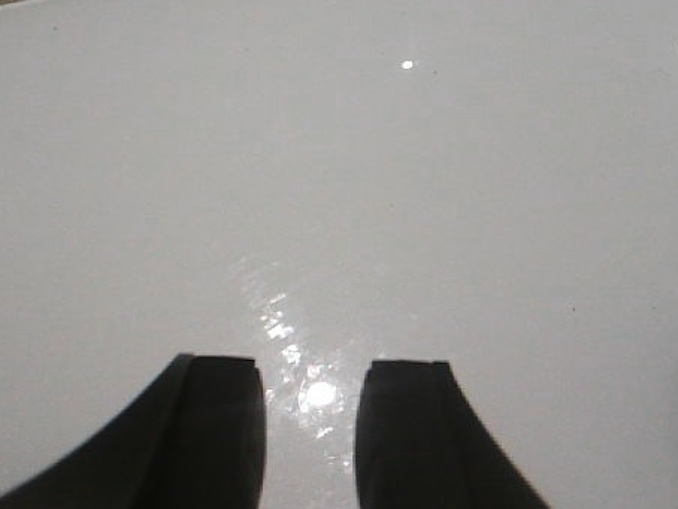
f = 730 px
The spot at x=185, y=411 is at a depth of 0.103 metres.
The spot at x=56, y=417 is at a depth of 0.427 metres.
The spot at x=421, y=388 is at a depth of 0.110 metres.
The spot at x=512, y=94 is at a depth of 0.547 metres.
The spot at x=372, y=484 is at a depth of 0.097 metres.
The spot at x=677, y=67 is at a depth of 0.540 metres.
